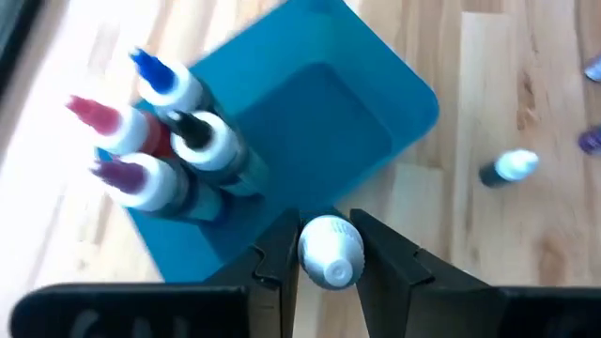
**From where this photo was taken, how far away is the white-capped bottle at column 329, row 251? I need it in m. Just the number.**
0.075

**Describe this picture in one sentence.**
A gripper holds a small white-topped object above a wooden surface, near a blue-teal tray with several colorful-tipped bottles at one end and a few small items off to the right.

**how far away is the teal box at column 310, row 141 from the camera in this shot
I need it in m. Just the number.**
0.242

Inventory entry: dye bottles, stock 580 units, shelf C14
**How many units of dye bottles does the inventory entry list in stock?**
The entry lists 580 units in stock.

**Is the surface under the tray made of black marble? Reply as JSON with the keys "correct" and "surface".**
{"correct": false, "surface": "light wood"}

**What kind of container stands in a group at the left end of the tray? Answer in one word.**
Bottles

